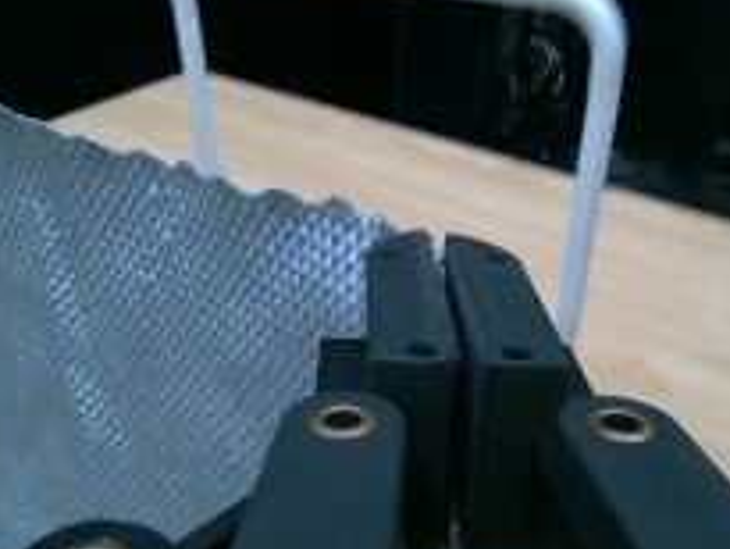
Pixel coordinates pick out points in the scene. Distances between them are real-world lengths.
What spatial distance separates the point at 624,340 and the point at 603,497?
336 mm

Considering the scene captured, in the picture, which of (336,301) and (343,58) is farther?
(343,58)

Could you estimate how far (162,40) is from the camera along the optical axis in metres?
1.45

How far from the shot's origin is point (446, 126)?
1.66m

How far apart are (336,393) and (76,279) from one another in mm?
112

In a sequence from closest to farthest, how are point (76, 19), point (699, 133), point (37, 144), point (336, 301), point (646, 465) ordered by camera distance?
point (646, 465), point (336, 301), point (37, 144), point (76, 19), point (699, 133)

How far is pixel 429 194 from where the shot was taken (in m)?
0.51

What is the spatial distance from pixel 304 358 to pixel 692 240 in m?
0.39

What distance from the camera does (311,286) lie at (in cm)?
12.7

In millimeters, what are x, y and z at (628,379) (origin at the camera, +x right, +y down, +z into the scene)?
(121, 48, 353)

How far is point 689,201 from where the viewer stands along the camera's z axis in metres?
1.79

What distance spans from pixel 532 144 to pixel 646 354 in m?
1.55

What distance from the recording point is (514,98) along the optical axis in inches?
71.31

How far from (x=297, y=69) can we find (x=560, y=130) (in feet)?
2.33

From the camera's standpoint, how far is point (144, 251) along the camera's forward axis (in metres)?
0.16

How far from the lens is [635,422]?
0.07 metres

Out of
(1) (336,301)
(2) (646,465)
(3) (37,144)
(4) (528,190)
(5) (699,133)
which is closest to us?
(2) (646,465)

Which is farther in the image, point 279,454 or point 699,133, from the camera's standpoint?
point 699,133

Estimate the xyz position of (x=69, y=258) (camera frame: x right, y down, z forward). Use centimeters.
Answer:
(-6.4, -0.4, 16.9)

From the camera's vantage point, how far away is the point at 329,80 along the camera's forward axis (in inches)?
63.34

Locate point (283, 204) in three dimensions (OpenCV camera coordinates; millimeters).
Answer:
(-13, -11, 126)

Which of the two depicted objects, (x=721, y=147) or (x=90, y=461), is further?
(x=721, y=147)

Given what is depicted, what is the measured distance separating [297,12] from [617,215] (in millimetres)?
1185
